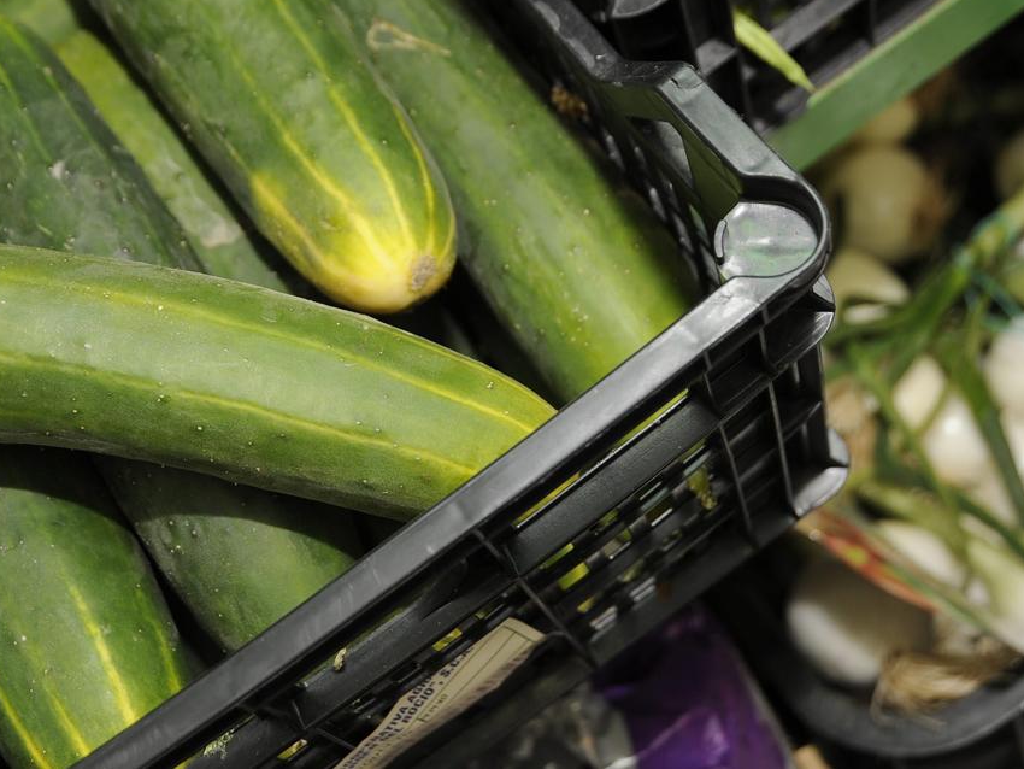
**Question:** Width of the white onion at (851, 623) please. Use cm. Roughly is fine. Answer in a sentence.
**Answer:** From the image, the width of the white onion at (851, 623) is estimated at 5 centimeters.

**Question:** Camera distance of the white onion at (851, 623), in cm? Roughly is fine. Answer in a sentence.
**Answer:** The z-distance from the camera to the white onion at (851, 623) is 67 centimeters.

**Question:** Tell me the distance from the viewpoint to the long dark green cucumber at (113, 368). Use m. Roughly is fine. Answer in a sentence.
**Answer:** The depth of the long dark green cucumber at (113, 368) is 0.51 meters.

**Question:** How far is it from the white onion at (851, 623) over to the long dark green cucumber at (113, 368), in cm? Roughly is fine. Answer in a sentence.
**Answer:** The actual distance between the white onion at (851, 623) and the long dark green cucumber at (113, 368) is close to 30 centimeters.

